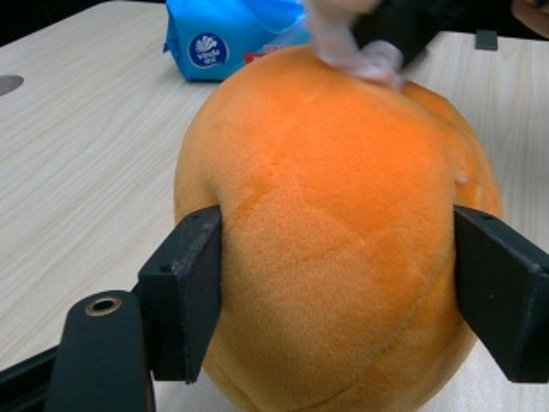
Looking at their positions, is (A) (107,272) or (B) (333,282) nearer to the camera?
(B) (333,282)

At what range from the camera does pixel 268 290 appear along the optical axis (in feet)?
0.251

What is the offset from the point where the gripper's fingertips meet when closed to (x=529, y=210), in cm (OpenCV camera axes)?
(13.1, -0.5, 9.4)

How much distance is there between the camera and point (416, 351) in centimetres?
7.6

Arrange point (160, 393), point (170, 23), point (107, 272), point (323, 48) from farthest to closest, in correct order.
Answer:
point (170, 23), point (107, 272), point (160, 393), point (323, 48)

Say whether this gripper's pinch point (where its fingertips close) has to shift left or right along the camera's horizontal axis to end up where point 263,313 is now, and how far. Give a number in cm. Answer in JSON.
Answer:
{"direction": "left", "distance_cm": 2.1}

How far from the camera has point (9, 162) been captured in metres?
0.285

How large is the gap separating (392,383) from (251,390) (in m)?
0.031

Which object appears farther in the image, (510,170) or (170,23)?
(170,23)

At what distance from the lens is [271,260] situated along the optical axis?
0.077m

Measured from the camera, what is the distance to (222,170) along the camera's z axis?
0.089 metres

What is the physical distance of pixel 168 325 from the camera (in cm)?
6.6

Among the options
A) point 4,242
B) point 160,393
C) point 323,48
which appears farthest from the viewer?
point 4,242

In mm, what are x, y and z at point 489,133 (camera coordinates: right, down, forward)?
(158, -53, 260)

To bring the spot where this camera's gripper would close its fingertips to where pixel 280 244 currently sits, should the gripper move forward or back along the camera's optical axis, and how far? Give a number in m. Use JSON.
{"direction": "back", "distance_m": 0.035}

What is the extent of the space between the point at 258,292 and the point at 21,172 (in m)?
0.266

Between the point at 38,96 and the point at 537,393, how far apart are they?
42.1 cm

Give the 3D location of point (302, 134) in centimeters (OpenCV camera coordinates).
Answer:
(0.7, -1.6, 8.3)

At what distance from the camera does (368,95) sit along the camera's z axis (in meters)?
0.089

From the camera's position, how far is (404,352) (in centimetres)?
7.5

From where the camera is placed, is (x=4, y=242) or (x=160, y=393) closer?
(x=160, y=393)

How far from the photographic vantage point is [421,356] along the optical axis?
77mm

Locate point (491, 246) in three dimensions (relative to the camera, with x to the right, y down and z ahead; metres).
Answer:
(0.044, 0.008, 0.071)

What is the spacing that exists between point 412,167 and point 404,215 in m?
0.011

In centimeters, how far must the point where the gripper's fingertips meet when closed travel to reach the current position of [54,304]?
15.7

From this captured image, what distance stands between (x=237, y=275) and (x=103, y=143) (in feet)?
0.821
